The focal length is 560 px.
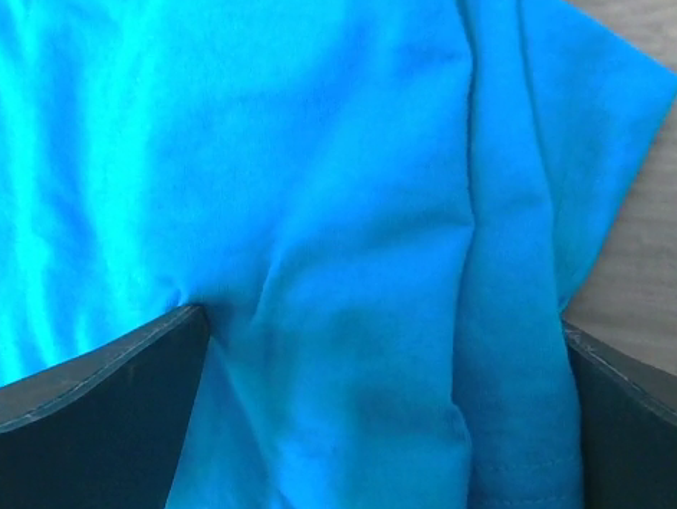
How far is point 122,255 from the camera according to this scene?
5.74 inches

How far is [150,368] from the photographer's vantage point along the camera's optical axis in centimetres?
11.6

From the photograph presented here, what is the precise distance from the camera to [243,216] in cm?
13.2

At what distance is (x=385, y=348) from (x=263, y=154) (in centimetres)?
5.3

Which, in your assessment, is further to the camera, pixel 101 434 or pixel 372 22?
pixel 372 22

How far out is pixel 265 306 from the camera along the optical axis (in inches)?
5.00

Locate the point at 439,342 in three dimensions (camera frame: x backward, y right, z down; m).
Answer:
(-0.112, 0.020, 0.018)

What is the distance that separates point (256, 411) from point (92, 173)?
0.080 metres

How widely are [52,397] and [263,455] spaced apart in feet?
0.172

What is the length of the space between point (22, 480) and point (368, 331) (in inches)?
2.50

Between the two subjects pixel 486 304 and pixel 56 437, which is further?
pixel 486 304

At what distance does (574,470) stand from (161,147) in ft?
0.390

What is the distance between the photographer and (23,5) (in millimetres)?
164

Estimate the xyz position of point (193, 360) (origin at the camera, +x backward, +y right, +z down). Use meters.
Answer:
(-0.141, -0.036, 0.026)

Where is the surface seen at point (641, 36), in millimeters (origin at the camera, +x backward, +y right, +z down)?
(-140, 78, -56)

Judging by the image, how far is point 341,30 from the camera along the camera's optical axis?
127 millimetres

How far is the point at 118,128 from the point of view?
0.493 feet

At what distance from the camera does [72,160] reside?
15.8 centimetres

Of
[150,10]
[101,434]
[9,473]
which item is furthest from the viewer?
[150,10]

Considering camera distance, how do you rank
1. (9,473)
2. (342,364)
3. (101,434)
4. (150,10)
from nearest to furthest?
(9,473) < (101,434) < (342,364) < (150,10)

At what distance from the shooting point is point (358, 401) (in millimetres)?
114

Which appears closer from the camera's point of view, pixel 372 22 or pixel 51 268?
pixel 372 22

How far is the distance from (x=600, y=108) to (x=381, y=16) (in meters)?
0.054
